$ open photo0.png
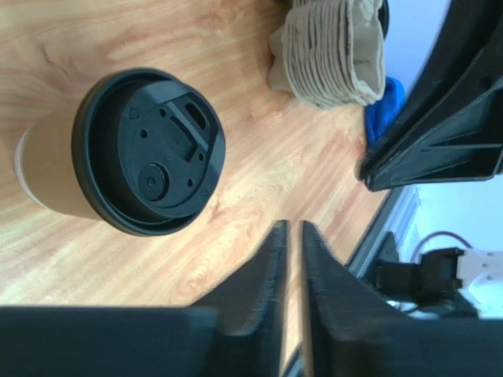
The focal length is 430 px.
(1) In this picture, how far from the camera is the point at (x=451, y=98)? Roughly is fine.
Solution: around 22 cm
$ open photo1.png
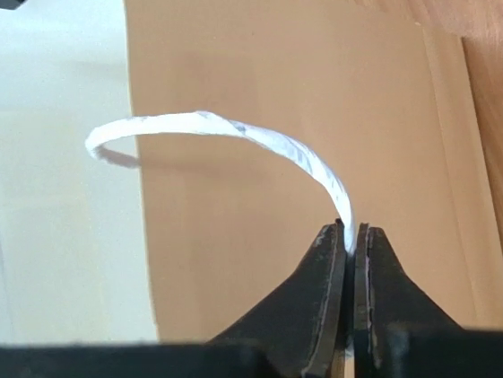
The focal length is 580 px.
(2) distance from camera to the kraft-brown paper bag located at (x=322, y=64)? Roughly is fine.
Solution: around 26 cm
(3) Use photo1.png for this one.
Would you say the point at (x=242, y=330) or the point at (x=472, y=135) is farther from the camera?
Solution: the point at (x=472, y=135)
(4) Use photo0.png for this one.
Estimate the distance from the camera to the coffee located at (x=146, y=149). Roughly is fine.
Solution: around 21 cm
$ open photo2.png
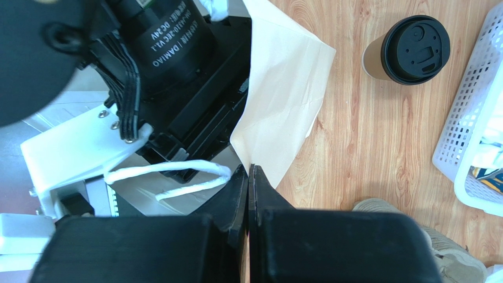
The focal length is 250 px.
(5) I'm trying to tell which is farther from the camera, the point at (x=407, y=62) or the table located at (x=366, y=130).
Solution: the table located at (x=366, y=130)
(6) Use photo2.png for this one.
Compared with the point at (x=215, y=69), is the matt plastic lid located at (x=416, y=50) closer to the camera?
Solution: no
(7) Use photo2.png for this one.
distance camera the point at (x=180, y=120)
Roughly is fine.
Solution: around 13 cm
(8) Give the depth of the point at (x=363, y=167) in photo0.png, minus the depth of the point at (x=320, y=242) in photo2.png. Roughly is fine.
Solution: 21 cm
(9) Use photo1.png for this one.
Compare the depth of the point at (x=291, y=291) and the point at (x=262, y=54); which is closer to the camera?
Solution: the point at (x=291, y=291)
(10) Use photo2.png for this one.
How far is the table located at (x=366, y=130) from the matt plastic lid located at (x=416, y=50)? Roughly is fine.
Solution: around 16 cm
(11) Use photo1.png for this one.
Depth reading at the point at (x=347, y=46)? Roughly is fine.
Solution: around 27 cm
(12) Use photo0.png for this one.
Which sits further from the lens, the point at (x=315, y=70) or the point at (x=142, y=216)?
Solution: the point at (x=315, y=70)
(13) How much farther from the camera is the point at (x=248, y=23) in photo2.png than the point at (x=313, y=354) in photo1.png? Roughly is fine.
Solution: 7 cm
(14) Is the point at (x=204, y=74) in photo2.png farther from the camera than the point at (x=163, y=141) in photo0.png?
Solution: no
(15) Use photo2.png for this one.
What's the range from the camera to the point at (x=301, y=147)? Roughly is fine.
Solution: around 45 cm
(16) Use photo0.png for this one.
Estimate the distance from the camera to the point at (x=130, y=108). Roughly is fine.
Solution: around 21 cm
